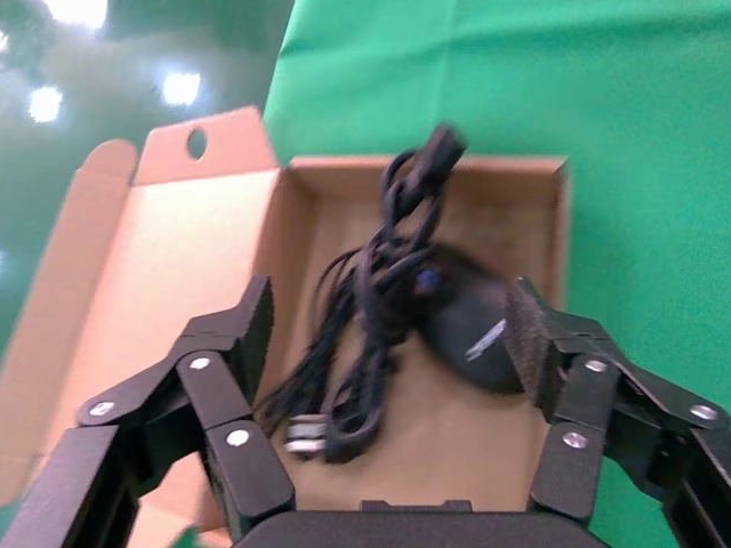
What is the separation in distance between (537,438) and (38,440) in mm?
367

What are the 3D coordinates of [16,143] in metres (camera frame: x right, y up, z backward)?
(-0.359, 0.135, -0.505)

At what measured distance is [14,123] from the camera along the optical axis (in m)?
0.516

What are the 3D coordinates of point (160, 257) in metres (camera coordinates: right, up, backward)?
(-0.161, 0.013, -0.388)

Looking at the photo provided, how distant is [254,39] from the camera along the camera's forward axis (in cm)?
44.8

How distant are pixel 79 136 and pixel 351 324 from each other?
35.0 centimetres

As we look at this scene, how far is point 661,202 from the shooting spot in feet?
0.982

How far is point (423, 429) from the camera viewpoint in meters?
0.295

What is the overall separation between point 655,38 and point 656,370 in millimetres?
225

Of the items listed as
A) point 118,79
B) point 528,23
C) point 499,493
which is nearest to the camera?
point 499,493

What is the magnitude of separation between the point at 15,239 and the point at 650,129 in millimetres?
532

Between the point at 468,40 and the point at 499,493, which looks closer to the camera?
the point at 499,493

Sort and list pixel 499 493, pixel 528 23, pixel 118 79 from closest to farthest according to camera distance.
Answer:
pixel 499 493, pixel 528 23, pixel 118 79

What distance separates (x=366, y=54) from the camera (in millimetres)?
405

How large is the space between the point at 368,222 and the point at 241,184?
0.100 metres

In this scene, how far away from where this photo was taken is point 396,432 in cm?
29.9

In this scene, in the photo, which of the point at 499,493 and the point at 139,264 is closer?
the point at 499,493

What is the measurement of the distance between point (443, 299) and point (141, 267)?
24.8 centimetres

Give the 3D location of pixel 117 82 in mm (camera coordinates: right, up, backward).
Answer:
(-245, 189, -486)

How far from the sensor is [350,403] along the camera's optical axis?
29.8 cm

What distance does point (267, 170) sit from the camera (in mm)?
361

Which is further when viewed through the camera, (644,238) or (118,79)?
(118,79)

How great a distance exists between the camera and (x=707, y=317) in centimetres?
27.2
